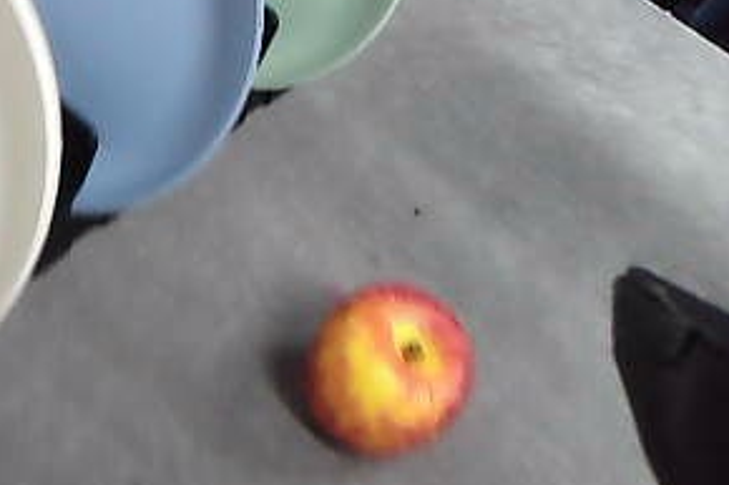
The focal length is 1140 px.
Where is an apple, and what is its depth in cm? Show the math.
Pixel: (390, 368)
Endpoints: (332, 440), (441, 303)
Apparent size = √((441 − 332)² + (440 − 303)²) = 175 px
True size ≈ 8.0 cm
Distance = focal length × true size / apparent size = 1140 × 8.0 / 175 = 52.1 cm
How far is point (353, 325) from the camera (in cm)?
51.3
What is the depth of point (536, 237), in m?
0.687
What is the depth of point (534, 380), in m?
0.606
